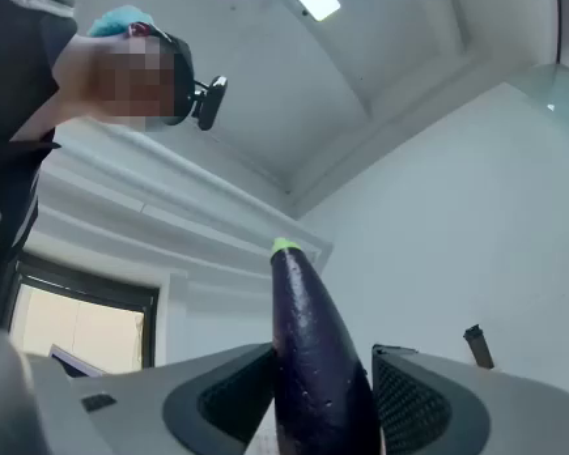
How far away does the point at [279, 68] sit from the point where this was shot? [inches]
=> 62.4 in
depth of the point at [462, 237]
[inches]
=> 33.3 in
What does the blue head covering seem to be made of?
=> It seems to be made of thin fabric.
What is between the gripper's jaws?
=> A dark purple eggplant is between the gripper's jaws.
Between the dark purple eggplant near [318, 403] and the point at [421, 213], which is nearer the lens?
=> the dark purple eggplant near [318, 403]
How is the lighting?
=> Bright indoor lighting
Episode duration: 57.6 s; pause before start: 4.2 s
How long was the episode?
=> The episode lasted 57.6 s.
Pick the nearer of the point at [407, 259] and the point at [229, 300].
=> the point at [407, 259]
